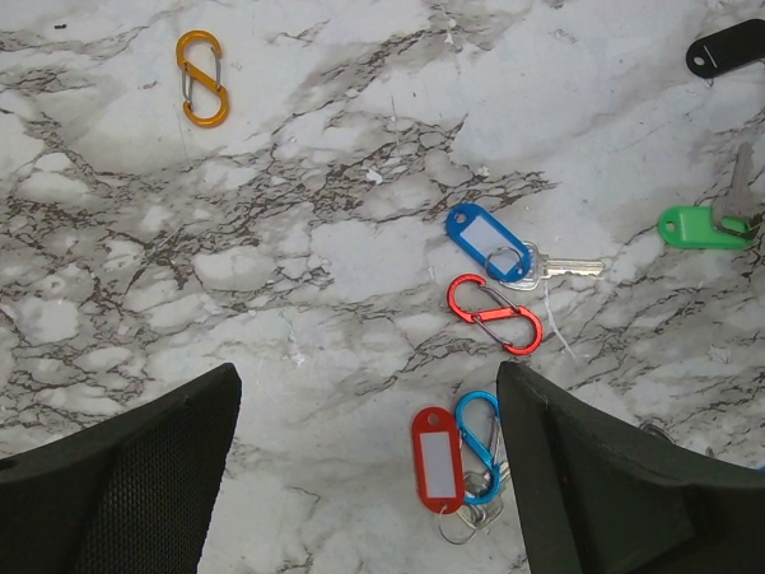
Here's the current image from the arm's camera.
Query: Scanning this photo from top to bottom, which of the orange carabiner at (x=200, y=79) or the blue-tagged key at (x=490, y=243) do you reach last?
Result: The blue-tagged key
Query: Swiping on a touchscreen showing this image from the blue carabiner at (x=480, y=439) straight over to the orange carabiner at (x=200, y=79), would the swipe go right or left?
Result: Left
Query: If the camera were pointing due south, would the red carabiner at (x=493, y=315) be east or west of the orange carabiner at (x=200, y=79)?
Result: West
